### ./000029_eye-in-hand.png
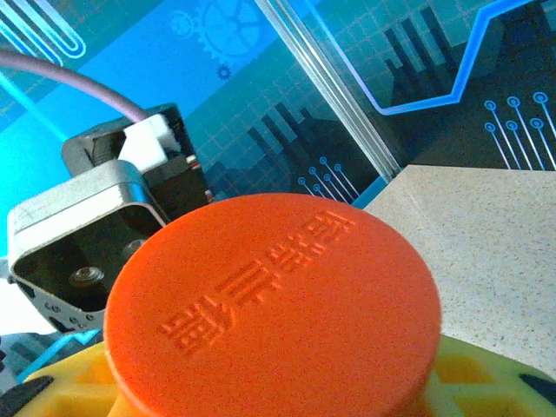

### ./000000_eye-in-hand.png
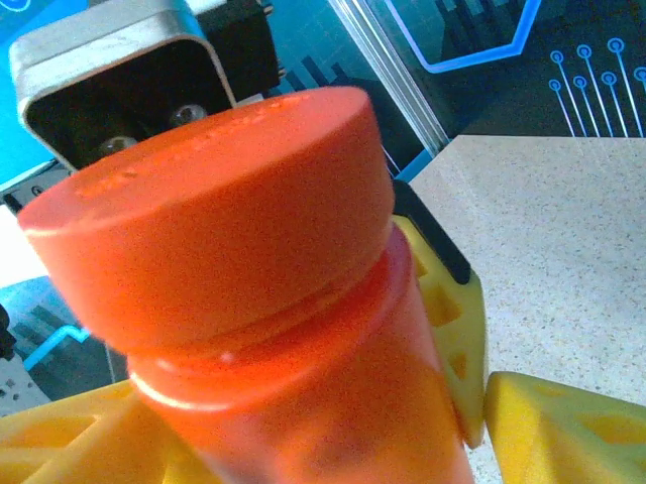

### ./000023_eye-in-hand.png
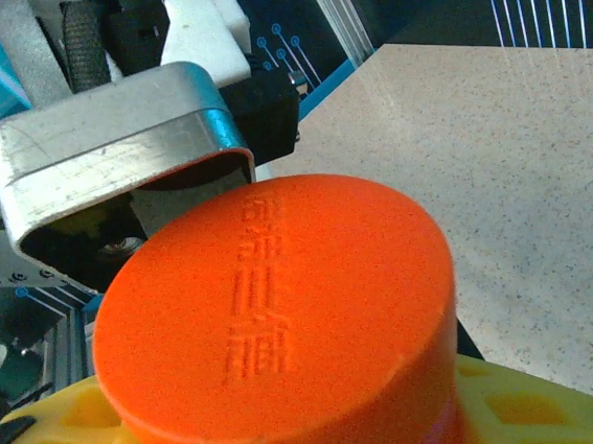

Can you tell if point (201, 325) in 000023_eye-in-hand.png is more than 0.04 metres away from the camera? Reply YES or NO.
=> YES
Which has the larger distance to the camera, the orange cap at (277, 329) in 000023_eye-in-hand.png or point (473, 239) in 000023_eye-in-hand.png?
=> point (473, 239) in 000023_eye-in-hand.png
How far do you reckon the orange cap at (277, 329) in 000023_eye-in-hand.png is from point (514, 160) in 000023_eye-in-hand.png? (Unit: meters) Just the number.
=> 0.428
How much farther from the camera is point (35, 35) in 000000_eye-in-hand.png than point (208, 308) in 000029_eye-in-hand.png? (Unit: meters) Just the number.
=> 0.029
